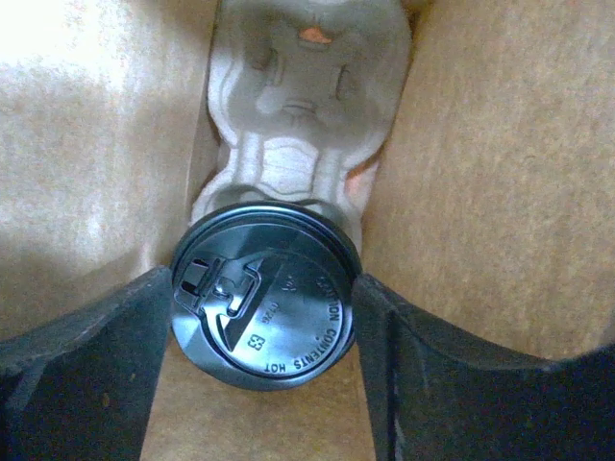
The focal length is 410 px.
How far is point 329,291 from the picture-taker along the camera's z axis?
16.9cm

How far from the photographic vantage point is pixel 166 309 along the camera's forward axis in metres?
0.139

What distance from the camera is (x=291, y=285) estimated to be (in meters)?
0.170

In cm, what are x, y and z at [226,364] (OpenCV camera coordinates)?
(-3.4, 5.6, 16.9)

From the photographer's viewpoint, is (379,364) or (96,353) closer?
(96,353)

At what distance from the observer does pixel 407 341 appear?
86mm

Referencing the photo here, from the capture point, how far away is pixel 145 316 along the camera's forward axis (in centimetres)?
11.6

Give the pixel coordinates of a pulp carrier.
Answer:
(302, 107)

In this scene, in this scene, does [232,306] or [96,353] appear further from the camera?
[232,306]

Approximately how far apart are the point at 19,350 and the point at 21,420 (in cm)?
1.7

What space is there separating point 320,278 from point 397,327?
0.076m

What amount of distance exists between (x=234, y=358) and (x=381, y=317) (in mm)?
85

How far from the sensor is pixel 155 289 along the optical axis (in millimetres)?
125

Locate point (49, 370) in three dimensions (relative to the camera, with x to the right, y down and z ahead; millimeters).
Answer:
(-44, 24, 67)

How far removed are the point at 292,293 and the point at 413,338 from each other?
0.089 m

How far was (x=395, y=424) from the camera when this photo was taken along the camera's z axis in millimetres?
93

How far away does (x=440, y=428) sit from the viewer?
70 mm

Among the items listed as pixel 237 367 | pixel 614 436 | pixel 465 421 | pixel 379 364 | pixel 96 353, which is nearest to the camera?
pixel 614 436

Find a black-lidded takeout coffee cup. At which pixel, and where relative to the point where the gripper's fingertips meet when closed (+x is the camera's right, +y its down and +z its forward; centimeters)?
[263, 303], offset (-0.1, 1.3, 2.3)
